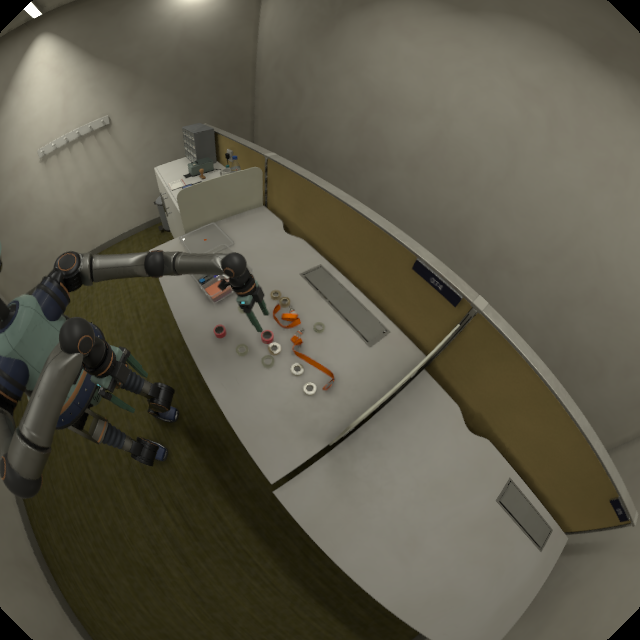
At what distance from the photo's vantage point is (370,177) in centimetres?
158.8

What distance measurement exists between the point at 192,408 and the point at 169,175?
5.553ft

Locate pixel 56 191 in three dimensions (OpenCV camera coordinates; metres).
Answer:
(-2.483, -1.211, 1.299)

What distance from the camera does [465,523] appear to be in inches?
23.41

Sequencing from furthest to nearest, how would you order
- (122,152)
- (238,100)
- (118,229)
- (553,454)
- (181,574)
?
1. (118,229)
2. (238,100)
3. (122,152)
4. (181,574)
5. (553,454)

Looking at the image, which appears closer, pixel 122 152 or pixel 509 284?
pixel 509 284

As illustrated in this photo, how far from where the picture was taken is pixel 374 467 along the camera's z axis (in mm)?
715

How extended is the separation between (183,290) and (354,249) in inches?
28.68

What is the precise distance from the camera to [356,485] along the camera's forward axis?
0.677 m

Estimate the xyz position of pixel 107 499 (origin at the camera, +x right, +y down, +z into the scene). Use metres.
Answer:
(-1.301, 1.099, 0.925)

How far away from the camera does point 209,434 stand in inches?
52.11

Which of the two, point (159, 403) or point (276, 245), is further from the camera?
point (276, 245)

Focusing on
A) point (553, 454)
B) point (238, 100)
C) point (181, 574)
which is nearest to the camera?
point (553, 454)

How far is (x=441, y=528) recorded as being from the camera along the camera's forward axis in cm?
59.0

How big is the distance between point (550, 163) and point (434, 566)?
164.1 cm

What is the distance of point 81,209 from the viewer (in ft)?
5.363

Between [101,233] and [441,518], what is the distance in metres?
3.458

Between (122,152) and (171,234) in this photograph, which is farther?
(171,234)

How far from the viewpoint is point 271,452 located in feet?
2.210

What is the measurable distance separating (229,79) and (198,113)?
1.572 feet

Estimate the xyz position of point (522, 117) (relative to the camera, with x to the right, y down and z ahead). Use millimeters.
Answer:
(914, -914, 650)

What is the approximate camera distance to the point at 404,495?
2.173 ft

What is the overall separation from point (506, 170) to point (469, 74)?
0.534 m
